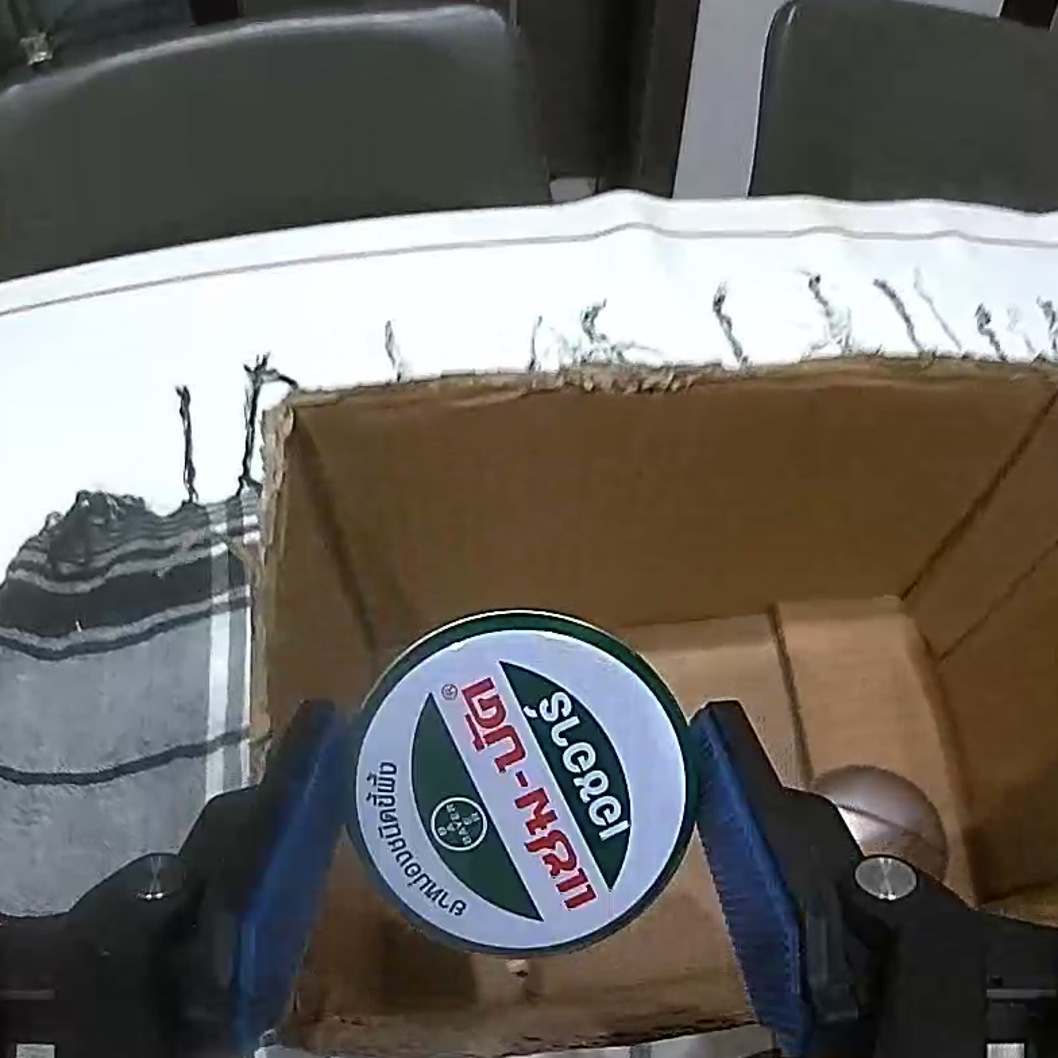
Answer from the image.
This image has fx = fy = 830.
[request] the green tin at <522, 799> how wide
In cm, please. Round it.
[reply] Around 4 cm, I'd say.
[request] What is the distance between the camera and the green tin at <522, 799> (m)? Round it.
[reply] Its depth is about 0.10 m.
